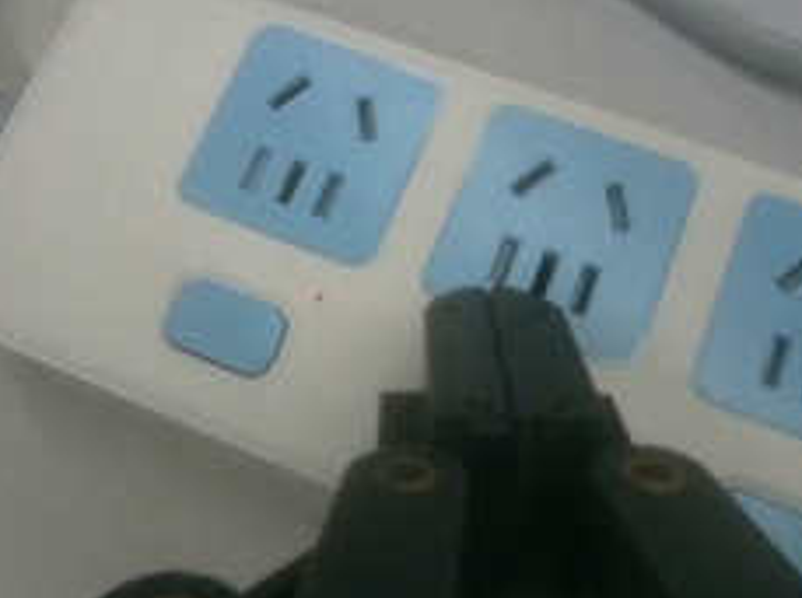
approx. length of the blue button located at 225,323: 18mm.
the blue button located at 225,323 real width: 12mm.
